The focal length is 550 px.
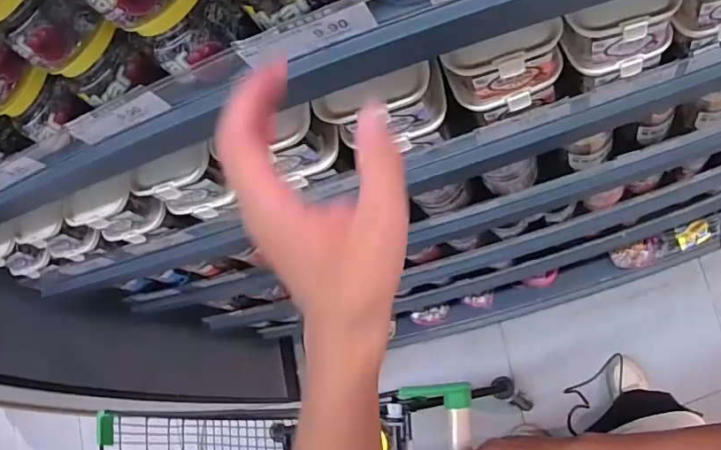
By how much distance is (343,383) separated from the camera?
0.996ft

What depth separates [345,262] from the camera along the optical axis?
0.890 feet

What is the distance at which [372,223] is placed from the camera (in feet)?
0.876

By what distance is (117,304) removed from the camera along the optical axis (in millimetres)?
976

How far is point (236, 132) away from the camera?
0.256 meters

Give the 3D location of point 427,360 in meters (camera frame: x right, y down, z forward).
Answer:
(0.164, 0.351, 1.367)

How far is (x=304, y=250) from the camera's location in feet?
0.887

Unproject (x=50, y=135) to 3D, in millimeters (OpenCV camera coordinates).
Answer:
(-284, -67, 431)

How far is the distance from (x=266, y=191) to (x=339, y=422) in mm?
147

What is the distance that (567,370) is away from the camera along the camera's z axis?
1.415 meters

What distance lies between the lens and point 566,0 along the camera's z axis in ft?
1.177

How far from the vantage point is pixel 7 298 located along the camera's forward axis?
2.383 feet

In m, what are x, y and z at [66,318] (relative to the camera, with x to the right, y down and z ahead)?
(-0.525, 0.183, 0.859)
